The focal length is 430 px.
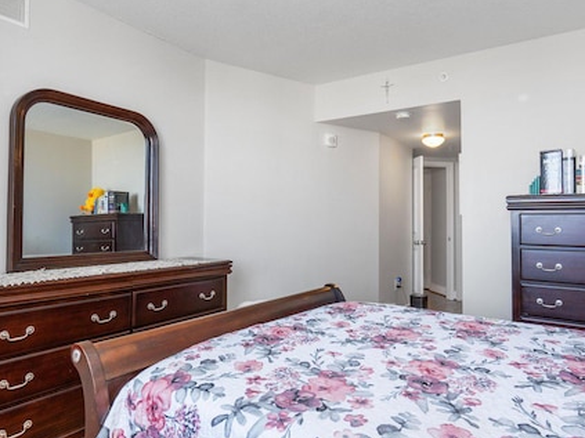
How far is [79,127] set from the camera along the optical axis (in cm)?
261

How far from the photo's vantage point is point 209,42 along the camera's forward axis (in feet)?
10.2

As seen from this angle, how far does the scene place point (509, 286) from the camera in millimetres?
3121

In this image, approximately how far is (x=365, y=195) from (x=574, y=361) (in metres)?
3.27

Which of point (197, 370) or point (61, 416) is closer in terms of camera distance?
point (197, 370)

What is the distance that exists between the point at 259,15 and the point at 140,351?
2.18 meters

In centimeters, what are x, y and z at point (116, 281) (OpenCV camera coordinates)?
(-91, 32, 225)

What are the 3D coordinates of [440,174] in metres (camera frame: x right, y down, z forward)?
(2.28, -0.69, 6.55)

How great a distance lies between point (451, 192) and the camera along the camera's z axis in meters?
5.97

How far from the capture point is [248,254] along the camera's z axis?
3641mm

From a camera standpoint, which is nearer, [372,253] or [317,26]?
[317,26]

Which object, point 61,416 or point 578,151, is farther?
point 578,151

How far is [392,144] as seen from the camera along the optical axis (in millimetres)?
4902

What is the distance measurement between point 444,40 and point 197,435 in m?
3.04

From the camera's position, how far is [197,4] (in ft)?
8.40

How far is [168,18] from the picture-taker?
2747 mm

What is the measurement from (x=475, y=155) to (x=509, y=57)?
75 centimetres

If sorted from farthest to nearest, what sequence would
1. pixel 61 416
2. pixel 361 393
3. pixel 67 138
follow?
1. pixel 67 138
2. pixel 61 416
3. pixel 361 393

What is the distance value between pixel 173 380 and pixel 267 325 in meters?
0.61

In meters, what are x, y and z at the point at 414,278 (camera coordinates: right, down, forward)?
(1.46, 0.71, 5.12)

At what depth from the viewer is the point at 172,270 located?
255cm

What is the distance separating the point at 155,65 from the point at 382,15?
1.61 m

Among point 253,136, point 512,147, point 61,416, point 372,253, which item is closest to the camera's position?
point 61,416
